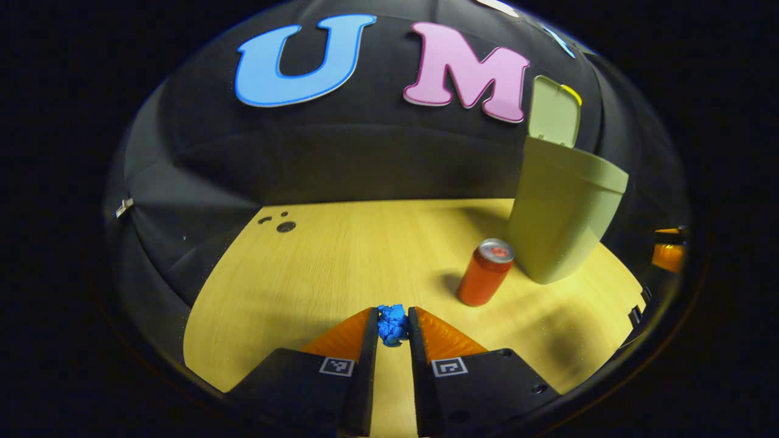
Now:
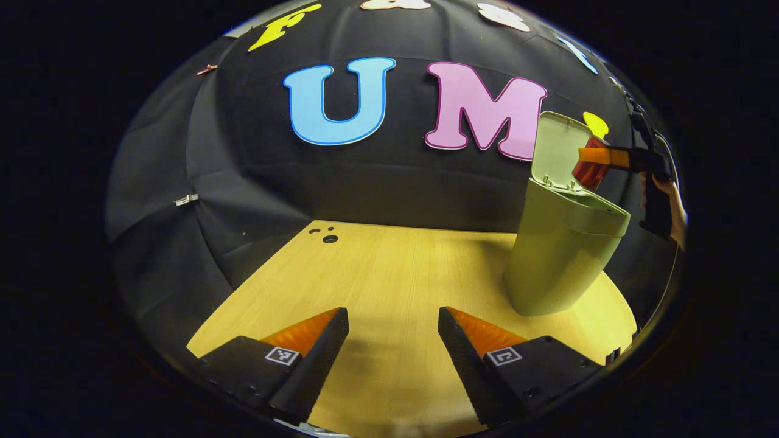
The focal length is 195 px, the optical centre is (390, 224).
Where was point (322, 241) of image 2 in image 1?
[277, 230]
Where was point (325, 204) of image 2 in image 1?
[275, 185]
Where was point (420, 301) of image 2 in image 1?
[430, 289]
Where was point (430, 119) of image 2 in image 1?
[410, 74]
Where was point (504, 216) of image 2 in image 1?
[487, 180]
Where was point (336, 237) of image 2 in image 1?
[293, 224]
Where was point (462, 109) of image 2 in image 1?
[447, 66]
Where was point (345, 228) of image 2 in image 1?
[303, 211]
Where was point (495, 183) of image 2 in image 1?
[478, 145]
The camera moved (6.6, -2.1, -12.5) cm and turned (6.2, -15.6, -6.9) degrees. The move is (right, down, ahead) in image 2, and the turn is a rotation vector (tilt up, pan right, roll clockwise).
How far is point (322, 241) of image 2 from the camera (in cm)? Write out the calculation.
In image 1: (277, 230)
Lens distortion: too large to triangulate
Depth by eye ≈ 62.5 cm
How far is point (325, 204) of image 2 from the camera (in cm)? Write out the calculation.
In image 1: (275, 185)
Lens distortion: too large to triangulate
Depth by eye ≈ 66.4 cm
